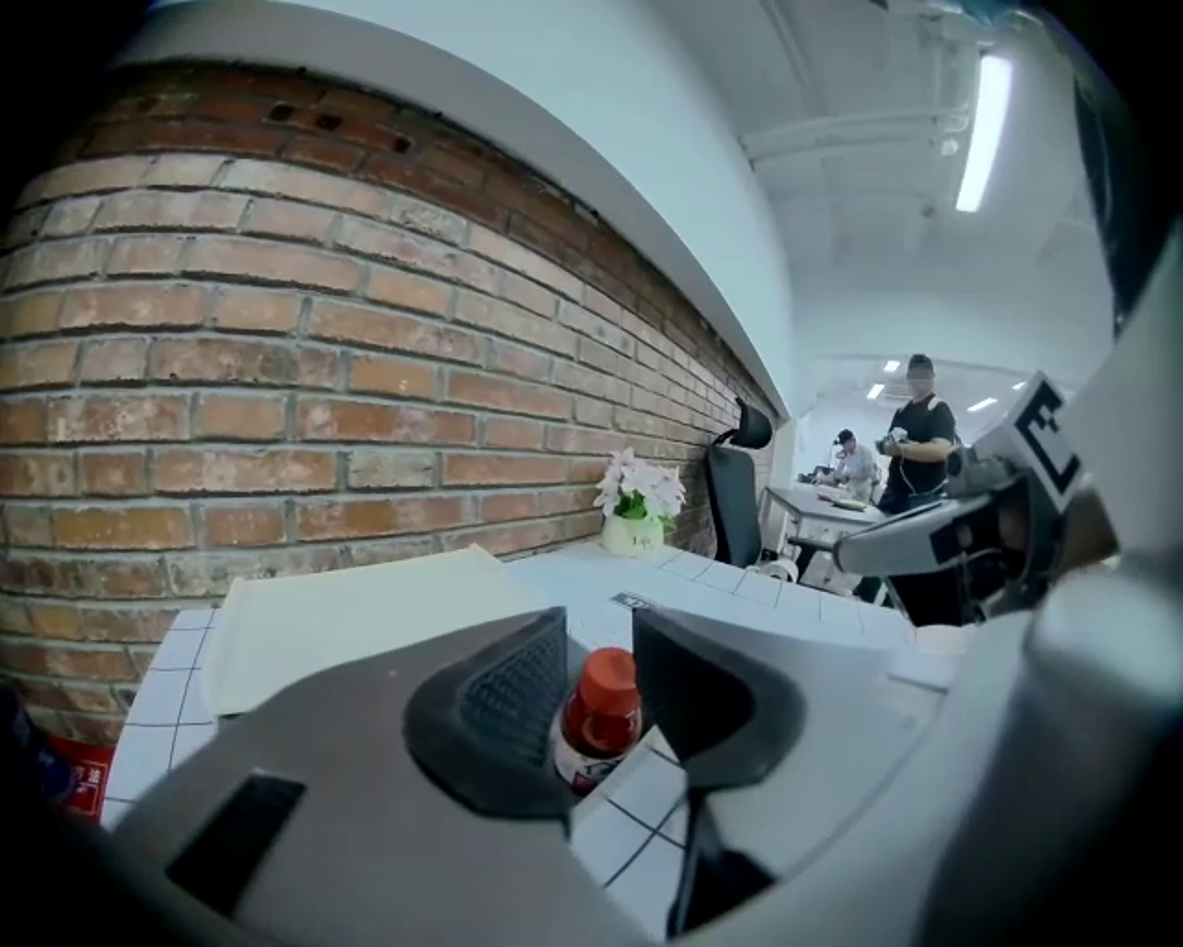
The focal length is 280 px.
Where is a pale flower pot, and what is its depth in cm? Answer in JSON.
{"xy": [625, 537], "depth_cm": 52.2}
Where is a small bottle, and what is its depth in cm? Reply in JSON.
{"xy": [610, 688], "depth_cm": 11.1}
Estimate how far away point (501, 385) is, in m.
0.411
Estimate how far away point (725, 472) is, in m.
0.942
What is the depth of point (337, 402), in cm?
25.2
